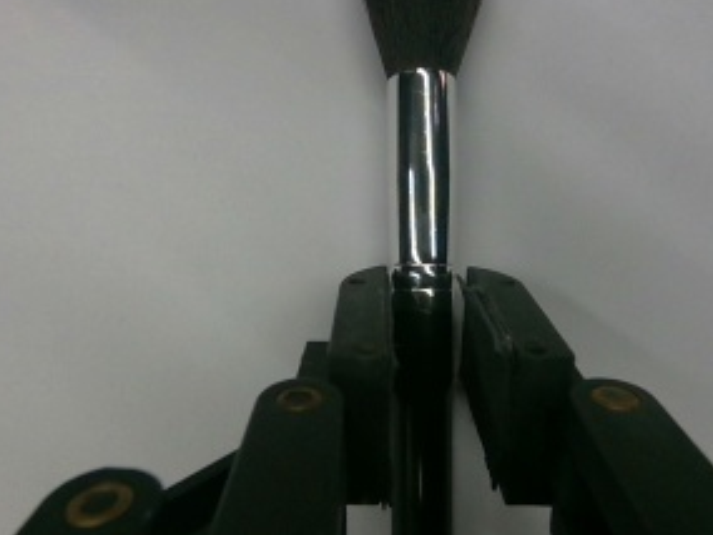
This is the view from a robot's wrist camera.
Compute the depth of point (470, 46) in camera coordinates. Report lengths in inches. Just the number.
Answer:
4.6
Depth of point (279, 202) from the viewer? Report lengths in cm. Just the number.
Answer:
11.5
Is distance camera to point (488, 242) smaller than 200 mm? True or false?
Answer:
true
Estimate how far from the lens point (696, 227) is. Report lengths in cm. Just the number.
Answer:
11.0
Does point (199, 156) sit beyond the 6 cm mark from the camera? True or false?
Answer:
true
